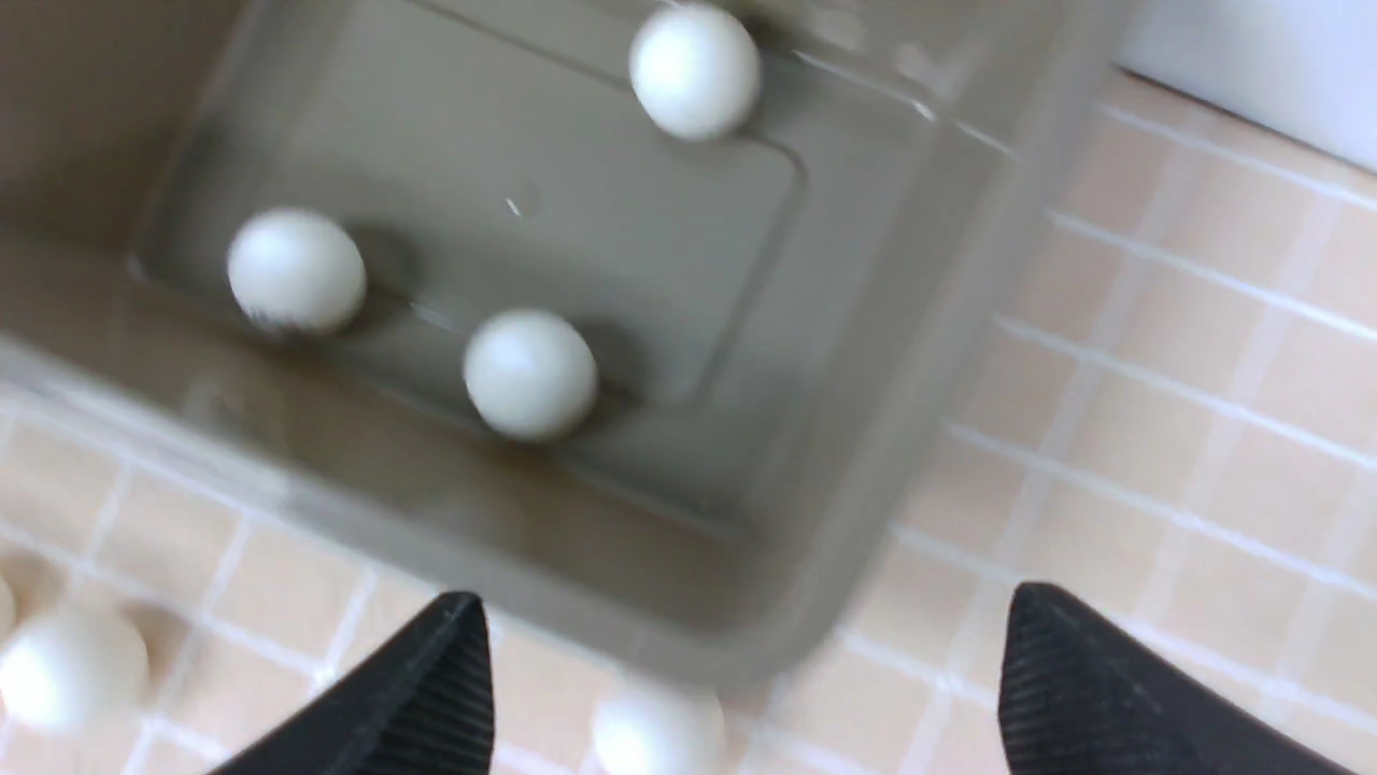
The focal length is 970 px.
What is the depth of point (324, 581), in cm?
33.1
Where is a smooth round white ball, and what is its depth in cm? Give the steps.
Location: (695, 55)
Edge pixels: (630, 72), (761, 72)
Apparent span = 761 - 630 = 131 px
Real span ≈ 4.1 cm
Depth = focal length × real span / apparent span = 970 × 4.1 / 131 = 30.4 cm
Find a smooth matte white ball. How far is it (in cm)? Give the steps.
Location: (528, 358)
Edge pixels: (495, 315), (565, 433)
Apparent span = √((565 - 495)² + (433 - 315)²) = 137 px
Real span ≈ 4.2 cm
Depth = focal length × real span / apparent span = 970 × 4.2 / 137 = 29.7 cm
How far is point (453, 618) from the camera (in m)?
0.106
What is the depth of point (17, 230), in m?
0.305
